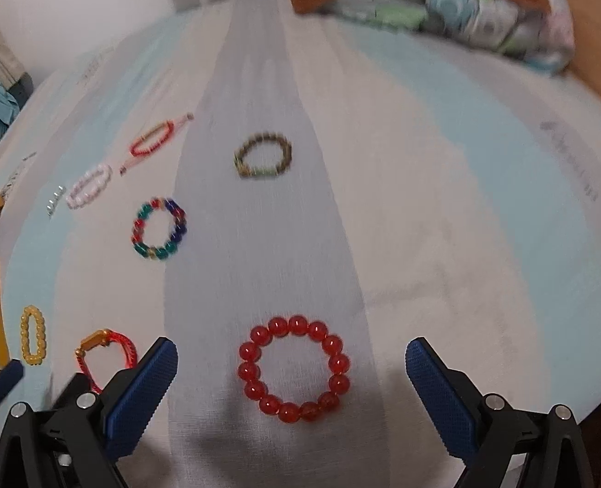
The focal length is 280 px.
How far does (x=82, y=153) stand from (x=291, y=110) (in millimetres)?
356

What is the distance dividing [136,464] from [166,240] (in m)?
0.193

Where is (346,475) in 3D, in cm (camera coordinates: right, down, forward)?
(3.0, 14.5, 13.3)

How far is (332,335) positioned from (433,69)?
1.525 ft

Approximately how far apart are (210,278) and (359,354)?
0.124 metres

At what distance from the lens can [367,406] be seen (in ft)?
0.511

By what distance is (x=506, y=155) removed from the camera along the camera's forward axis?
0.255 m

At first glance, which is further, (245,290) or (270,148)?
(270,148)

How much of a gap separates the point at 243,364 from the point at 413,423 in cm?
12.2

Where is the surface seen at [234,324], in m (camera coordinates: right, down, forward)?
(-0.047, 0.056, 0.191)

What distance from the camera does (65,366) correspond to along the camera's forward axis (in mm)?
176

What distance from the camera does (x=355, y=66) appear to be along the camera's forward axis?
388mm

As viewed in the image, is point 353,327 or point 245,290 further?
point 245,290

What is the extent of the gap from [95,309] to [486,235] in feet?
1.162

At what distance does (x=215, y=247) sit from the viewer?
22.4 centimetres

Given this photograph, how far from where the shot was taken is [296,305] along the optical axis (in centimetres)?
19.5

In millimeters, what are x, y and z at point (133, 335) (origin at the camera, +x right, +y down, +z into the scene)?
(-134, 71, 190)

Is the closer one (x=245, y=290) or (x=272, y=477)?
(x=272, y=477)

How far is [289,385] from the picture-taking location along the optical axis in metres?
0.169

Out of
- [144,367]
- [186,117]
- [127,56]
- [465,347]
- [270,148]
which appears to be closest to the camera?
[144,367]

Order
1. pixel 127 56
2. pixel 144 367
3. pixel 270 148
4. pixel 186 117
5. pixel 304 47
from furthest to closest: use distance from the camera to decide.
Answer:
pixel 127 56
pixel 304 47
pixel 186 117
pixel 270 148
pixel 144 367

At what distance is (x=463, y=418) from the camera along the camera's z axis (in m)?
0.059

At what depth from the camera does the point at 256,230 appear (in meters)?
0.228
